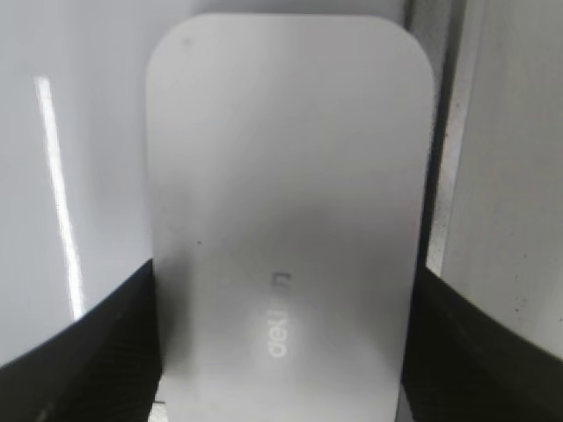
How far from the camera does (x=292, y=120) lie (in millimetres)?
91

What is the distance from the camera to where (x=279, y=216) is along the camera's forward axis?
9.5 cm

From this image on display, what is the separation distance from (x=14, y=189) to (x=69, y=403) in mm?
107

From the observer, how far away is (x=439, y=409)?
8.7cm

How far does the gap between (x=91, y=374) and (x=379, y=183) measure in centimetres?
6.5

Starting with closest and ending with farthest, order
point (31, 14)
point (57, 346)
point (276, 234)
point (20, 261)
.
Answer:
point (57, 346) < point (276, 234) < point (31, 14) < point (20, 261)

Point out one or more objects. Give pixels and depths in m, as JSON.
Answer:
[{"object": "eraser", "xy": [281, 176], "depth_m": 0.094}]

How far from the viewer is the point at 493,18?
11.8 cm

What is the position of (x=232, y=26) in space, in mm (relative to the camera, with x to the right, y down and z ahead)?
(-10, -34, 89)

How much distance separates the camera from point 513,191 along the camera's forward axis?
13.2 centimetres

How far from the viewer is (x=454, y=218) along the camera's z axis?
0.447 feet

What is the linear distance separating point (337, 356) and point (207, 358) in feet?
0.103

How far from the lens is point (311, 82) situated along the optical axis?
0.293 ft

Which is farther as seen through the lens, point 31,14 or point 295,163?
point 31,14

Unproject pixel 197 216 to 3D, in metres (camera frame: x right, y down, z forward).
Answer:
(-0.019, 0.005, 0.097)

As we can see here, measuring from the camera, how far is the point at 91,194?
142 mm

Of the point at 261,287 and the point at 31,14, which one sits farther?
the point at 31,14
